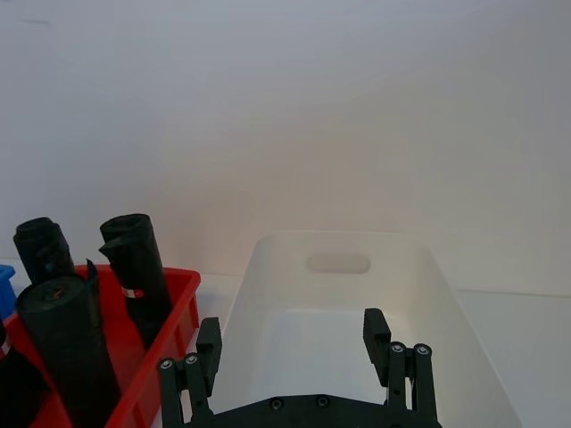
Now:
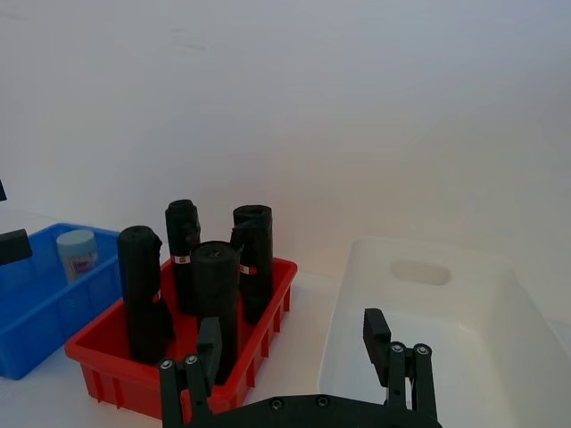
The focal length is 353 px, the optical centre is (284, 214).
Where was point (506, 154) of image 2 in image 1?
[411, 123]
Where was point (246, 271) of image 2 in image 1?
[131, 295]
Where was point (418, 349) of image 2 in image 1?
on the gripper
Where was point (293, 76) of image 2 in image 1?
[165, 52]
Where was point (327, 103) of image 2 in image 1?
[211, 82]
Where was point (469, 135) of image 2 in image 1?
[371, 105]
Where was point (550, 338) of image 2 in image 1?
[464, 329]
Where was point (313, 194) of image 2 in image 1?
[214, 189]
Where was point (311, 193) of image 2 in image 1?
[212, 188]
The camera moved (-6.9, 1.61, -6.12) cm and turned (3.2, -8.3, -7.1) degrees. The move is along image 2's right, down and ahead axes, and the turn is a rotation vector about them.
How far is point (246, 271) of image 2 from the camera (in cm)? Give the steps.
Match in image 1: (131, 295)
Lens distortion: small
Without the rotation = (131, 295) rotated by (-3.2, 8.3, 7.1) degrees = (177, 295)
Disparity in x = 177 - 246 = -69 px
Pixels from centre = 177 - 284 = -107 px
Depth = (focal length * move right - pixels from centre * move ahead) / disparity = (353 * (-6.9) - (-107) * (-6.12)) / (-69) = (-2435.7 - 654.84) / (-69) = -3090.54 / (-69) = 44.8 cm
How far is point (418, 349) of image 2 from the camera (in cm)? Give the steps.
Match in image 1: it moves with the camera, so can't triangulate
Depth ~ 14.0 cm
